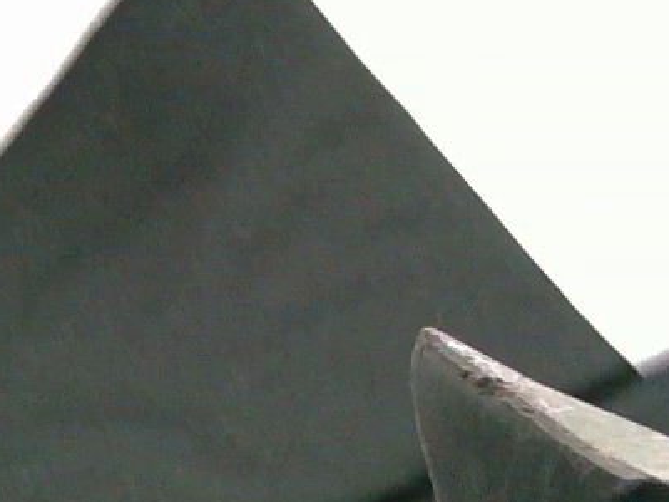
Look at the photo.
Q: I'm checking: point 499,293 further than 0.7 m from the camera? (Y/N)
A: N
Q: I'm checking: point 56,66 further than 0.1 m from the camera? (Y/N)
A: Y
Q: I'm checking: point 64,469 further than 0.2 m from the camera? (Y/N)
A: Y
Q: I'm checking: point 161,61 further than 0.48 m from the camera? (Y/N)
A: N
